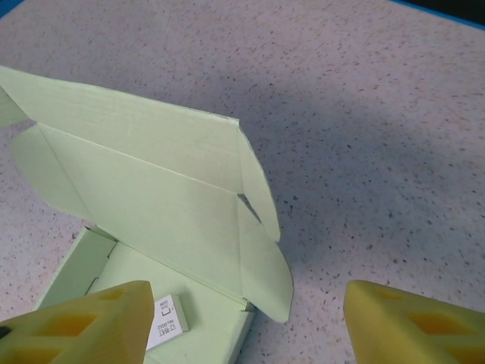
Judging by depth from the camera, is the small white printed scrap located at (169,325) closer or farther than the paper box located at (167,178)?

Farther.

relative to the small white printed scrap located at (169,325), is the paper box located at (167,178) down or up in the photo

Up.

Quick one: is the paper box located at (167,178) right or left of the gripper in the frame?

Left.

